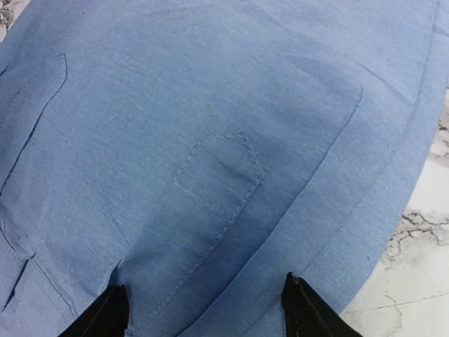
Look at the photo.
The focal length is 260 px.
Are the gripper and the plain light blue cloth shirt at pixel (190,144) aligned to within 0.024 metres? no
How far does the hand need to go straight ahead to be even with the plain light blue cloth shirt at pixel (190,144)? approximately 0.036 metres
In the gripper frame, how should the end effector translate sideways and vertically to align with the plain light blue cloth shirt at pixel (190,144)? left 0.004 metres, up 0.050 metres
